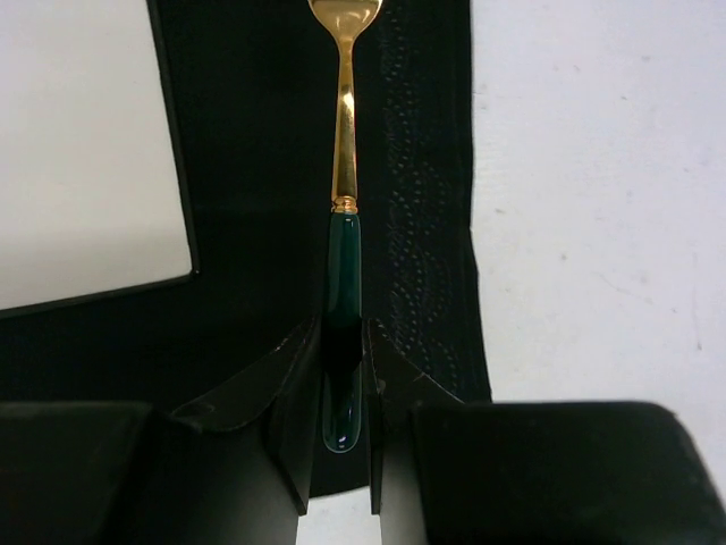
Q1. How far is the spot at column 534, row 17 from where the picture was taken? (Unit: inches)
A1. 8 inches.

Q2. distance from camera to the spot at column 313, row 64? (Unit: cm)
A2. 18 centimeters.

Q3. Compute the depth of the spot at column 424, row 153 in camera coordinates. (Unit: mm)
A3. 195 millimeters.

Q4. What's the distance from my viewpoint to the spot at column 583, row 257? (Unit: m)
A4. 0.24 meters.

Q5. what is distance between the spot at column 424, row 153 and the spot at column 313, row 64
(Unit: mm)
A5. 59 millimeters.

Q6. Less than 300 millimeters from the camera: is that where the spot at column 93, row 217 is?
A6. Yep.

